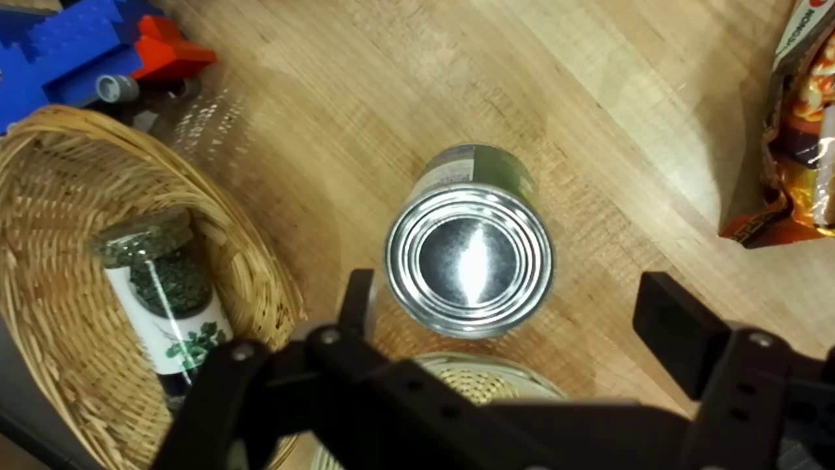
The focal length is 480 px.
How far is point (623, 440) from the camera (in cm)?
8.5
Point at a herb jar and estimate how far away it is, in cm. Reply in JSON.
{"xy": [173, 301], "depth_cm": 24.9}
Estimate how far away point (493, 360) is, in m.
0.23
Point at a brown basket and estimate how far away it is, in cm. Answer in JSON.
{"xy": [66, 195], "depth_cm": 25.2}
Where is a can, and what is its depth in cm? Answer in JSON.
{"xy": [468, 260], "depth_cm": 18.1}
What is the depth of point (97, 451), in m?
0.29
